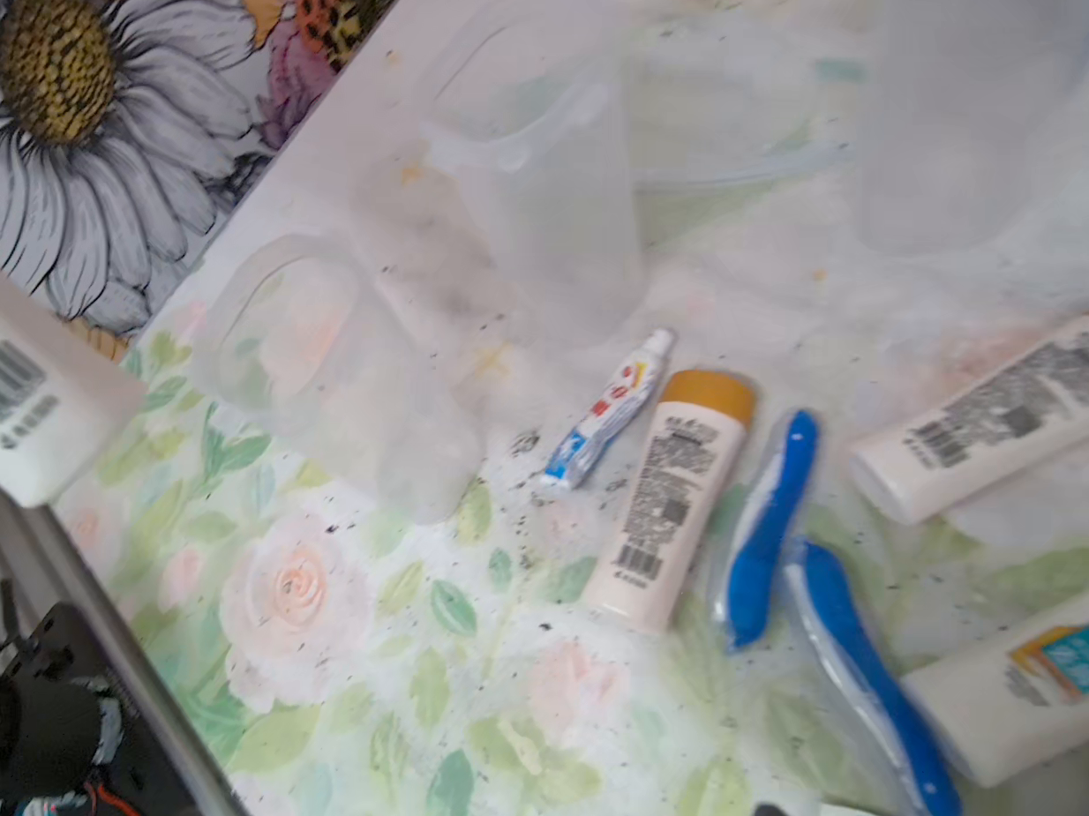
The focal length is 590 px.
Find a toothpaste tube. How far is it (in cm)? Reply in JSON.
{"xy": [639, 374], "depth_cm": 30.6}
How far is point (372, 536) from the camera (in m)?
0.350
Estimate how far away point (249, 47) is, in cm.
53.1
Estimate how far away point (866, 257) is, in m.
0.294
